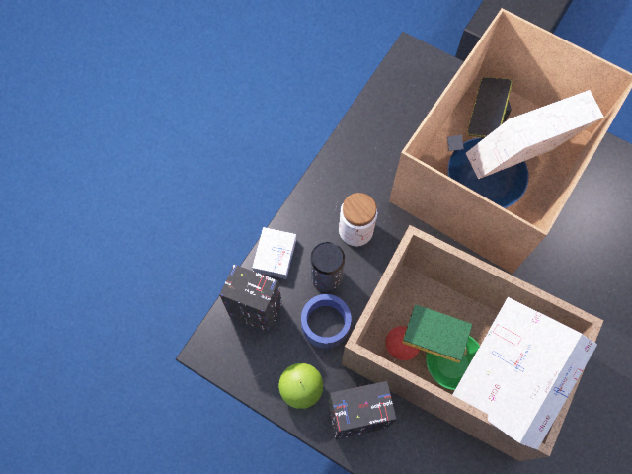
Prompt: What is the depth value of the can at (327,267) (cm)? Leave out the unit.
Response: 126

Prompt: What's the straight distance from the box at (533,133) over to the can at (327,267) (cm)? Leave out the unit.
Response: 46

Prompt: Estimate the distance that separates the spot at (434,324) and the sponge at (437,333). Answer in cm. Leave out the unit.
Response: 2

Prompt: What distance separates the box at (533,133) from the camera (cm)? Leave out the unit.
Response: 124

